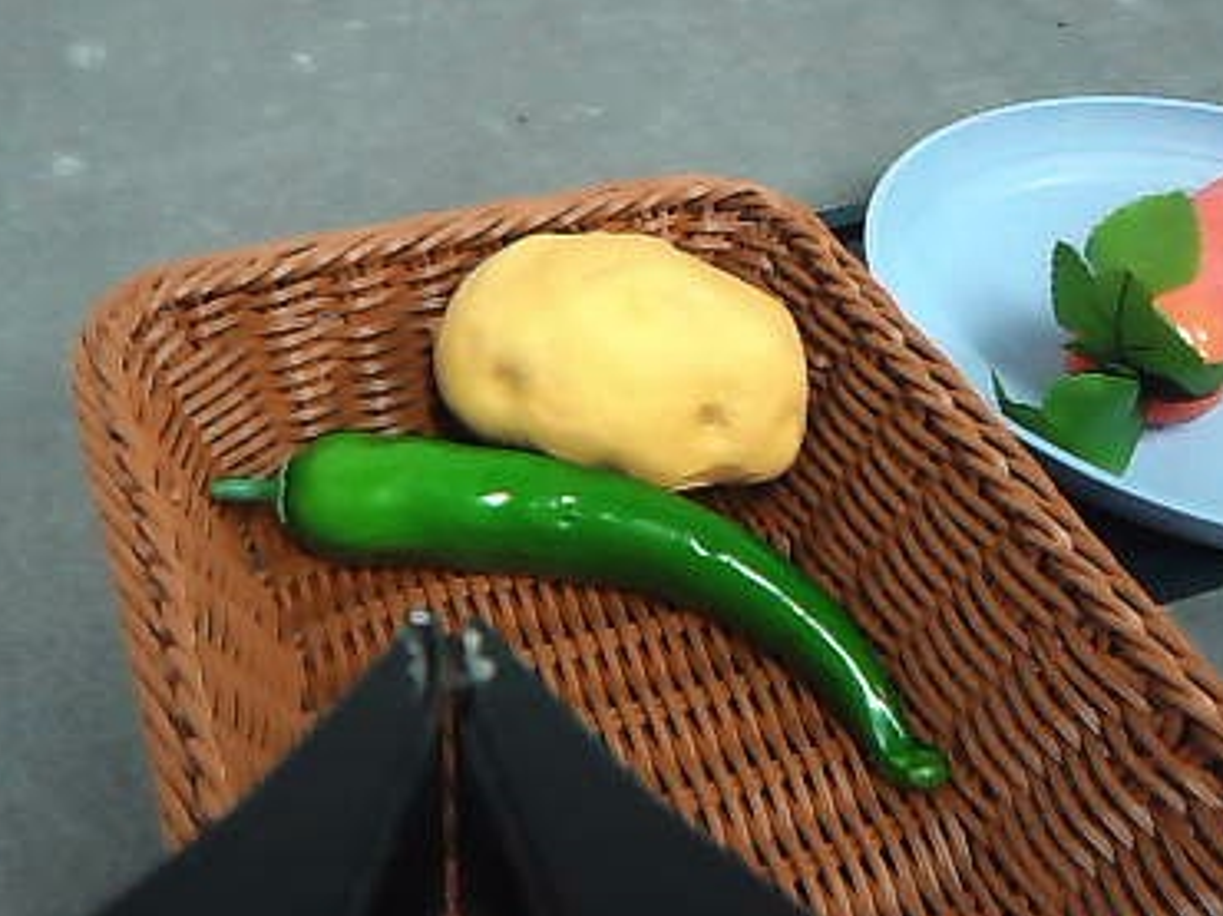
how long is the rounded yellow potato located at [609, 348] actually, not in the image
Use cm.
8.8 cm
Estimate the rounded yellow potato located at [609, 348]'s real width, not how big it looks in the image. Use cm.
5.8 cm
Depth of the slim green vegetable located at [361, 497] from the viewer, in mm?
352 mm
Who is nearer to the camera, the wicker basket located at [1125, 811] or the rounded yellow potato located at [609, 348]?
The wicker basket
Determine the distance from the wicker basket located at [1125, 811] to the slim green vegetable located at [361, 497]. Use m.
0.172 m
